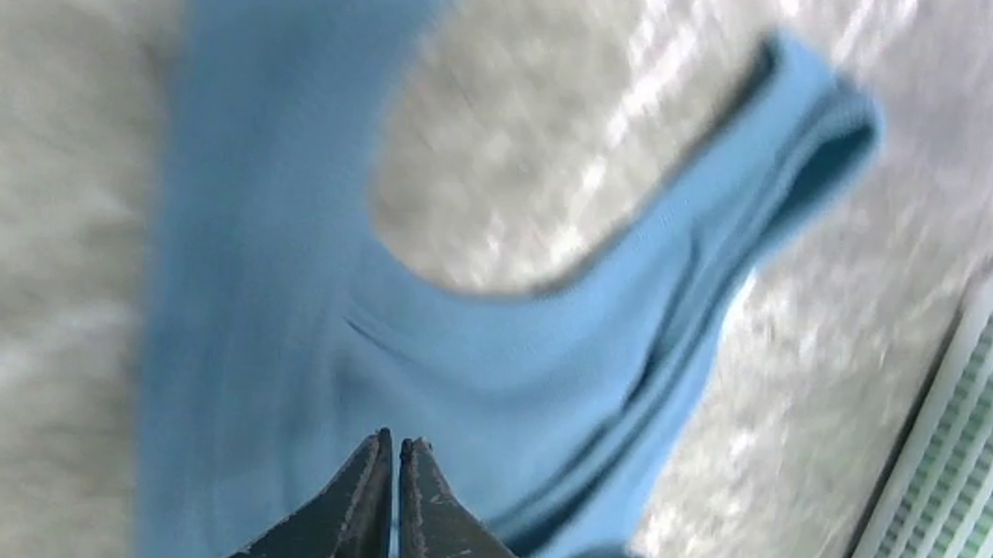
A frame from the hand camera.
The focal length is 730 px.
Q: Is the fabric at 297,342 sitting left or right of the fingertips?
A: Left
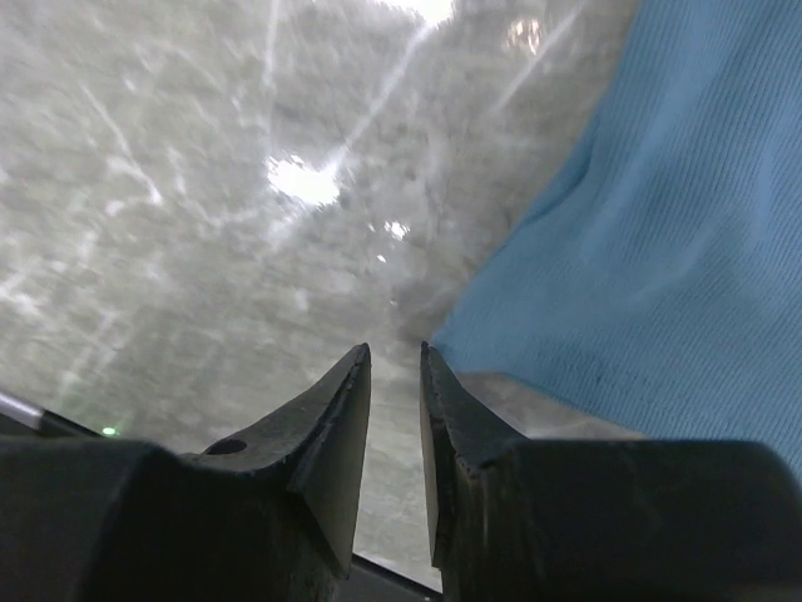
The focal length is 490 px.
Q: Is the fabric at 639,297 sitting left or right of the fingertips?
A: Right
